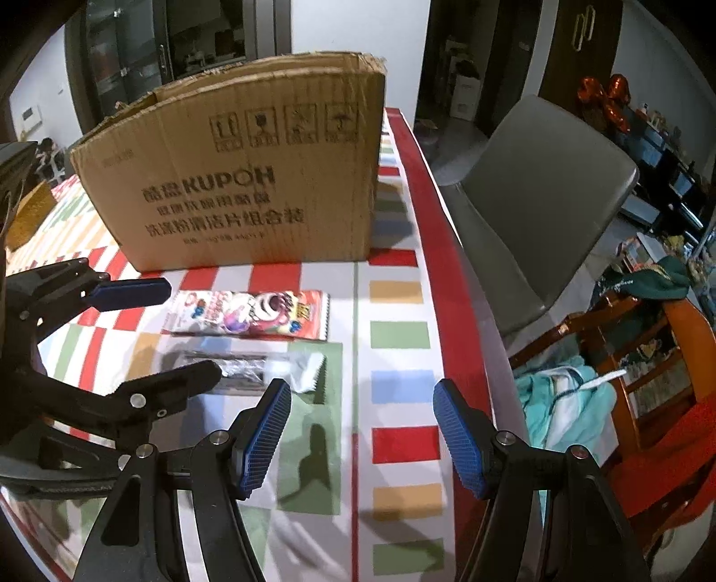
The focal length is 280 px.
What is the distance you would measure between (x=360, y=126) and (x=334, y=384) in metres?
0.152

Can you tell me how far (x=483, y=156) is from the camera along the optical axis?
1.951ft

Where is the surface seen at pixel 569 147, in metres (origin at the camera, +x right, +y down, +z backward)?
(0.416, -0.321, -0.363)

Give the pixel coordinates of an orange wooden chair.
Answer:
(662,372)

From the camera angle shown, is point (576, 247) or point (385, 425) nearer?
point (385, 425)

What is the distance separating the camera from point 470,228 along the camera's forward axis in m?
0.645

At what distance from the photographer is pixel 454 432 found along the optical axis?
9.0 cm

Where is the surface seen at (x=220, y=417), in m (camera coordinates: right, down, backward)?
(-0.091, 0.070, -0.151)

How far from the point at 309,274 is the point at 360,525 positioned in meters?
0.182

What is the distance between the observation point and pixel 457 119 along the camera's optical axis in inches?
103.13

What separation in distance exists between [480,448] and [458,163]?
7.437 ft

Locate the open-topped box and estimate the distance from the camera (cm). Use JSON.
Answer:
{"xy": [251, 179], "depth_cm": 14.6}

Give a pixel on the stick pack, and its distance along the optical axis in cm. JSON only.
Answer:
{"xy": [251, 370], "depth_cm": 15.5}

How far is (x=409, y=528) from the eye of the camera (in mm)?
120

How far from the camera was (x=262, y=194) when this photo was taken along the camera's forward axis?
157 mm

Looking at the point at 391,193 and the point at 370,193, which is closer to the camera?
the point at 370,193

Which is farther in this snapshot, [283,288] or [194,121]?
[283,288]

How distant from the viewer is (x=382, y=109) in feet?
0.386

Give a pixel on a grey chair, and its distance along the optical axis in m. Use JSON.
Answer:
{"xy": [537, 211], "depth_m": 0.479}

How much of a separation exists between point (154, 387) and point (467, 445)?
0.395 feet

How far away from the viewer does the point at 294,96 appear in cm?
10.5

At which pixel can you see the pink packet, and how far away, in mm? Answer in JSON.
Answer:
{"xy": [251, 316], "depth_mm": 181}
